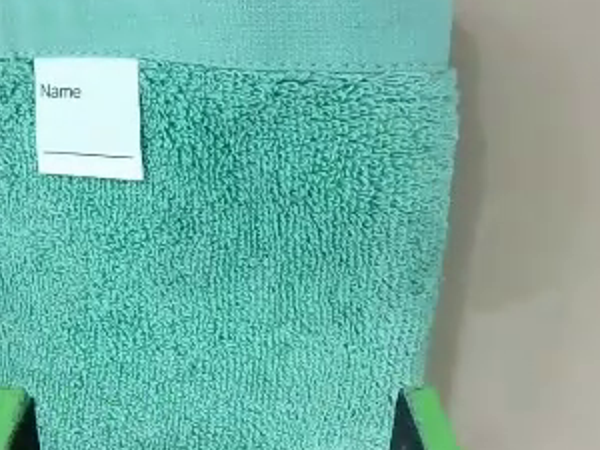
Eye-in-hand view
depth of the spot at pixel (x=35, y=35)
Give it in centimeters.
17.3 cm.

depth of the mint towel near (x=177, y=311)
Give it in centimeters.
18.5 cm.

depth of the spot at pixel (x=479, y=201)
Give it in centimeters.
18.5 cm.

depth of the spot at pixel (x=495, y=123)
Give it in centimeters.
17.9 cm.

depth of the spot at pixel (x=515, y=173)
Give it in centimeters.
18.1 cm.

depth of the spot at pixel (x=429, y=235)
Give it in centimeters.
16.6 cm.

